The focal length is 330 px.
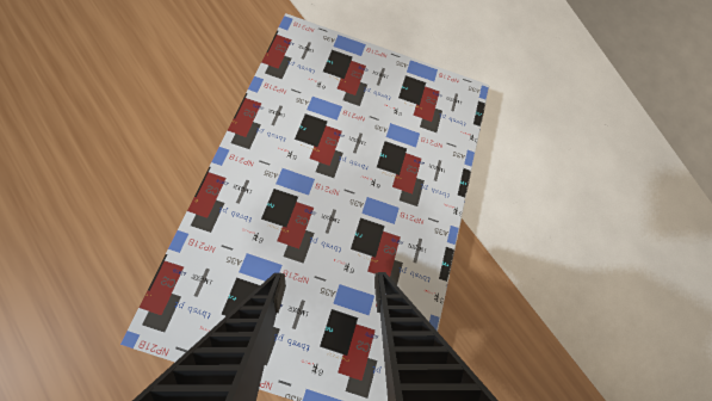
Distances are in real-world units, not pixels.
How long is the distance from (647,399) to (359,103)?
0.276 m

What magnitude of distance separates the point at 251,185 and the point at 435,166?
12.3 cm

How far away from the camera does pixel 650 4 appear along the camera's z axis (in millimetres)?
1640

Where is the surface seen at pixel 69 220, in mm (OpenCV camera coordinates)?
(-179, 12, 202)

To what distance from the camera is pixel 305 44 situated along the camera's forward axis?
0.241 m

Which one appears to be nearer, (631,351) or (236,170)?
(236,170)

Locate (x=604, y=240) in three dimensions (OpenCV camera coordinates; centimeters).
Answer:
(18.6, 3.0, 24.9)

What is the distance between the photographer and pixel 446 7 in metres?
0.297

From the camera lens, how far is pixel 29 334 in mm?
182

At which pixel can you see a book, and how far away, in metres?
[323, 213], 0.205 metres

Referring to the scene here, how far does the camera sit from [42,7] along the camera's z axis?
242 mm

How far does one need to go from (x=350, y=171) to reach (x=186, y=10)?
0.190 m

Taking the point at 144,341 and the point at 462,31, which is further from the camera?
the point at 462,31

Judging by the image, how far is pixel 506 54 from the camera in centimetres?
29.0

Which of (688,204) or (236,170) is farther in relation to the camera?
(688,204)

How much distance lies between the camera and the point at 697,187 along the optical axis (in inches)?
10.81

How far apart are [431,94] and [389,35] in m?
0.077

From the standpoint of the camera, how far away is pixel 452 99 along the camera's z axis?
244 millimetres
